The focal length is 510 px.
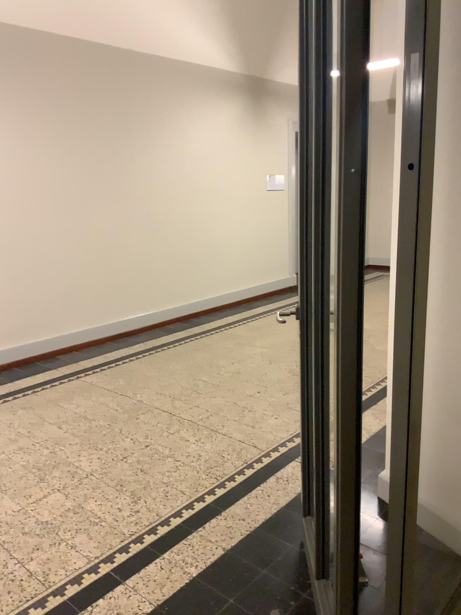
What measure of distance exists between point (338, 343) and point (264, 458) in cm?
190

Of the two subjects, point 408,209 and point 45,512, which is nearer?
point 408,209

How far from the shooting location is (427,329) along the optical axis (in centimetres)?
118

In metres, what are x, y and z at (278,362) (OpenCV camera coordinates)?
(0.44, 0.56, 4.61)

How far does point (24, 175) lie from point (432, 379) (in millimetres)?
4320

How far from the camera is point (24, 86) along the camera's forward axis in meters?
4.62

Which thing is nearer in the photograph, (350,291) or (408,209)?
(408,209)

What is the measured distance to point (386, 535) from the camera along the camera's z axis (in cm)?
133

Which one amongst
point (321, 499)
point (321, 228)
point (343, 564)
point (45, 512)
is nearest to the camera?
point (343, 564)

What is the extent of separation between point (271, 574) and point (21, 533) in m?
1.17

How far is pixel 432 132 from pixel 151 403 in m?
3.11

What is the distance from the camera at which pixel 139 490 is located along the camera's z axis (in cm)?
269

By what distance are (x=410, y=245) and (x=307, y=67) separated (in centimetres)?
77

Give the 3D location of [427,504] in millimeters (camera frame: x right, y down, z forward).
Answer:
(558, 574, 1438)

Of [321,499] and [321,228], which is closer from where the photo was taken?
[321,228]

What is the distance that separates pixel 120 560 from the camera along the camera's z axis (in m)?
2.18

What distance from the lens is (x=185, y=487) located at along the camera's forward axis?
2.70 metres

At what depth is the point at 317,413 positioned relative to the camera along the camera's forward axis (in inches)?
83.0

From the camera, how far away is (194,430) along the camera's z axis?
3359mm

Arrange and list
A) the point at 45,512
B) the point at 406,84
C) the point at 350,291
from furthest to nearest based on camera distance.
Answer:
1. the point at 45,512
2. the point at 350,291
3. the point at 406,84

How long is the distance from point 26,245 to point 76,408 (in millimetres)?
1785

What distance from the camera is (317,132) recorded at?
1.73m

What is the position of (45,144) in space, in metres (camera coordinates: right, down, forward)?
(-1.72, -1.47, 4.78)
